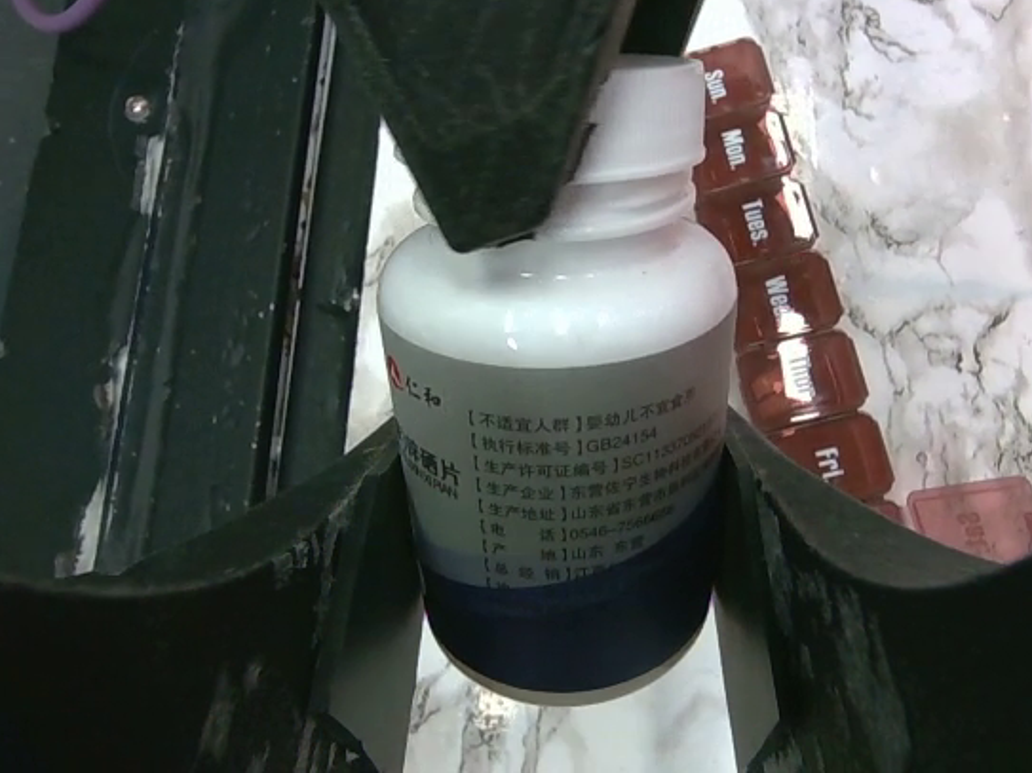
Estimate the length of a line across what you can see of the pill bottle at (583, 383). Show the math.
Physical size ~ 4.6 cm
Edge pixels: (396, 413), (730, 360)
Size in pixels = sqrt((730 - 396)**2 + (413 - 360)**2) = 338 px
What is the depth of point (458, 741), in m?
0.261
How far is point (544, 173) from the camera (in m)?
0.076
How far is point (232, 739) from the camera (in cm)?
6.6
